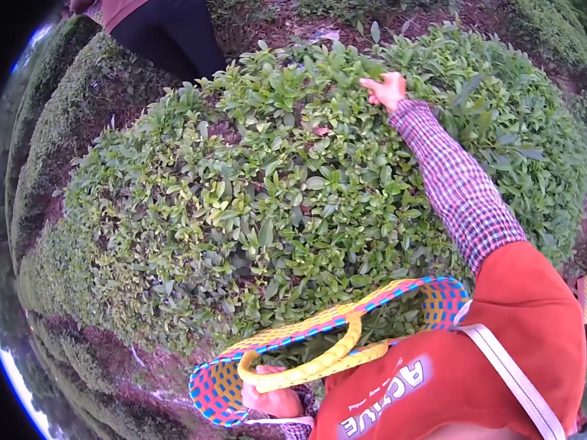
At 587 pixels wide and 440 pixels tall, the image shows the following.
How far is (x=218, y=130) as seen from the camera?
1.33m

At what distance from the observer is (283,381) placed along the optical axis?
0.531 feet

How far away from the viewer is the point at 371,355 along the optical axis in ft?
0.62

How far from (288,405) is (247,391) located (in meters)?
0.05

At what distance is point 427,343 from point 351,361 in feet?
0.33

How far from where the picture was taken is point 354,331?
20.5cm

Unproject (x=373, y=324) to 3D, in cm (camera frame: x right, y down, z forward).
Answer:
(14.1, 19.2, 36.1)

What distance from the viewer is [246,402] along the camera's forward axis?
0.21 m

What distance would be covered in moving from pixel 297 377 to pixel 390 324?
0.27 m

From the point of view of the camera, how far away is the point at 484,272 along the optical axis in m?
0.16

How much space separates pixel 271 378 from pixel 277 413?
0.375 ft

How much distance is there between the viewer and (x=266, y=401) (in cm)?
21.1

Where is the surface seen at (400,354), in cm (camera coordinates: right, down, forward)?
(12.7, 16.8, 22.2)

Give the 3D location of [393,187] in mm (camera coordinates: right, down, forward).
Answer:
(173, -59, 365)

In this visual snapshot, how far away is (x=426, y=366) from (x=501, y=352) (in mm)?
99

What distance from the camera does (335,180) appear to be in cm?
38.2

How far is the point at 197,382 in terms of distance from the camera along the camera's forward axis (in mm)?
304

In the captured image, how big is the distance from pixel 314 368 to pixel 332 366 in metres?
0.02
